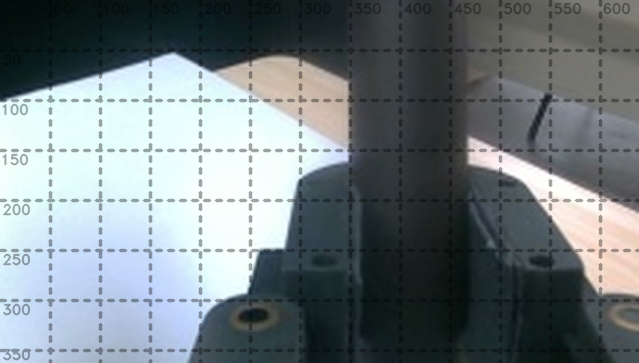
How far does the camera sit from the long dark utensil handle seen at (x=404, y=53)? ~0.090 m
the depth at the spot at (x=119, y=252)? ~0.279 m
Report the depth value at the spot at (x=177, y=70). ~0.453 m
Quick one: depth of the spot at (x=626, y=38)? ~1.272 m
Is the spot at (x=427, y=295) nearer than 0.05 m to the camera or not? nope
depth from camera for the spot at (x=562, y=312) ~0.074 m
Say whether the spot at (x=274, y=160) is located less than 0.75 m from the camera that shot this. yep
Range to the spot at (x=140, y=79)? ~0.441 m
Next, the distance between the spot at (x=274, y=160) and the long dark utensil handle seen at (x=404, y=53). ~0.258 m
